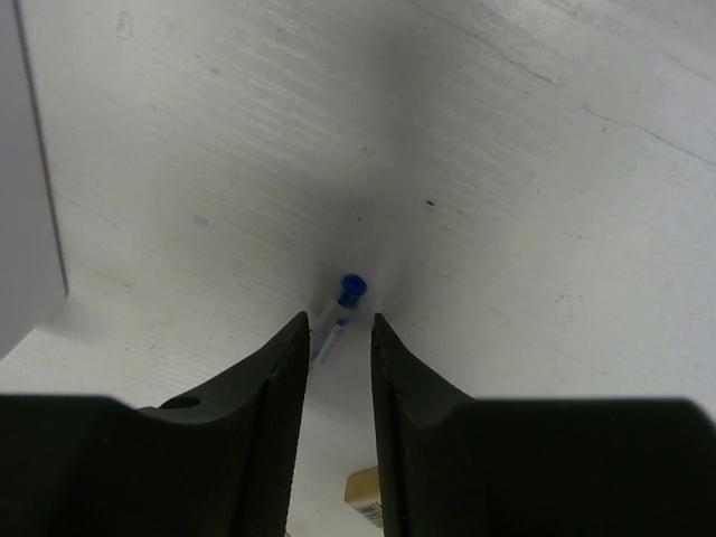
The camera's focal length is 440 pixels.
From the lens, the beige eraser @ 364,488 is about 20cm away.
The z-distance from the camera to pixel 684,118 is 10cm.
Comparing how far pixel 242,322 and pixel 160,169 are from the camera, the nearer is pixel 160,169.
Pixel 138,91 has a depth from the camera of 12cm.
